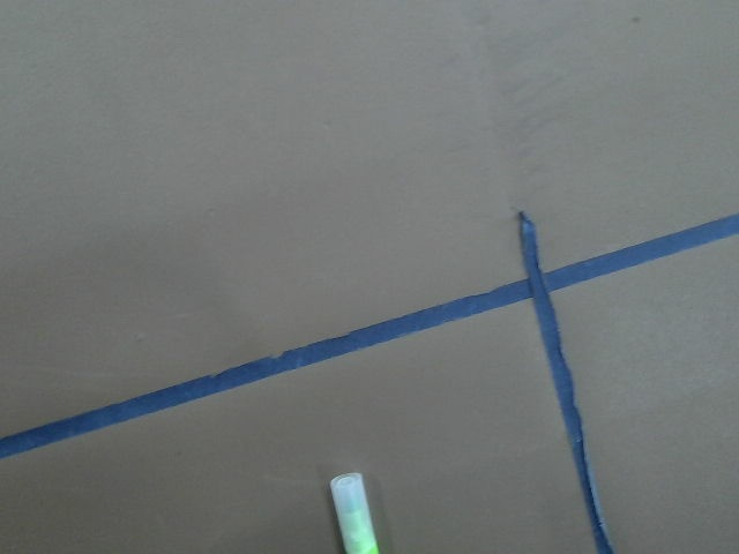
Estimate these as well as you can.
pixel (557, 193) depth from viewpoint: 27 cm.
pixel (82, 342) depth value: 26 cm.
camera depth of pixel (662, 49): 26 cm.
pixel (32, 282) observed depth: 26 cm.
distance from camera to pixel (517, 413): 28 cm.
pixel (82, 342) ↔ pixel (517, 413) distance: 22 cm.
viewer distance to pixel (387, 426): 27 cm.
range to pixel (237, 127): 26 cm.
